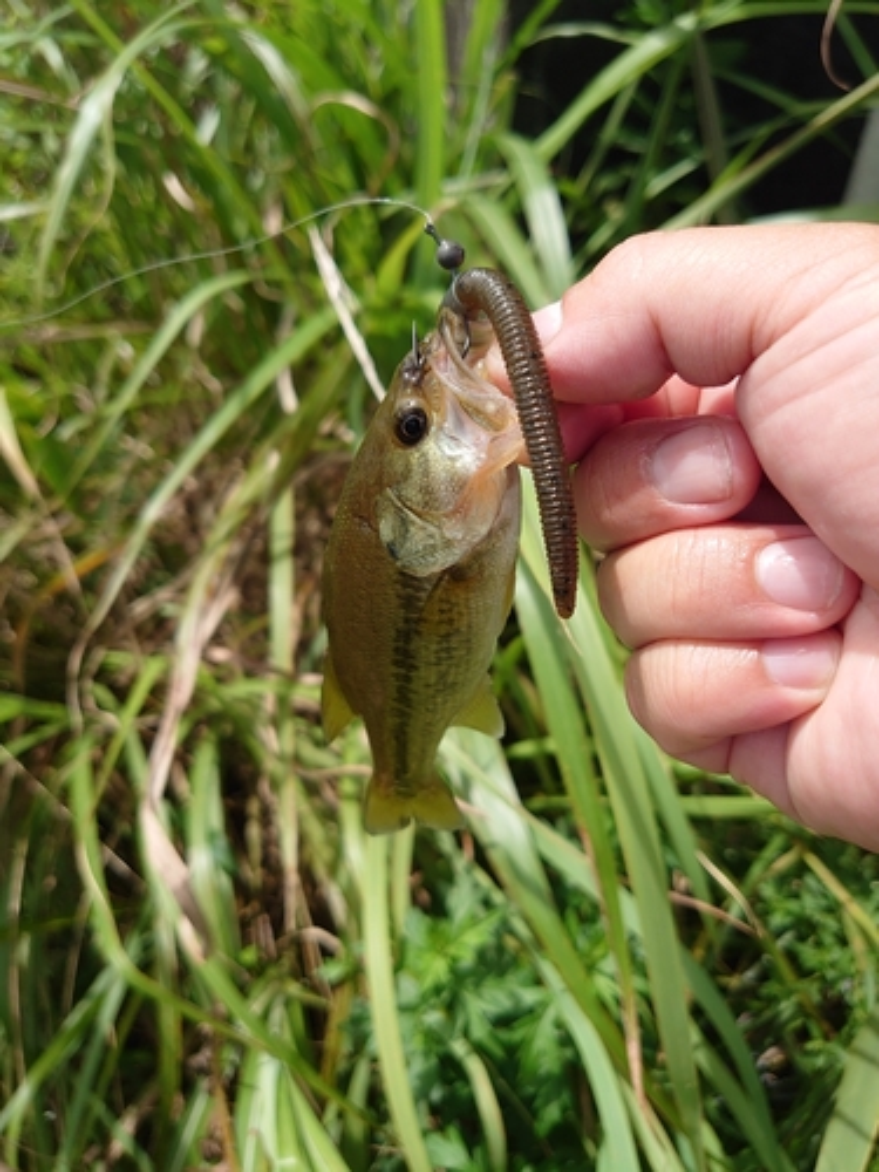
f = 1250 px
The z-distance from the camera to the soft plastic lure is 7.0 in.
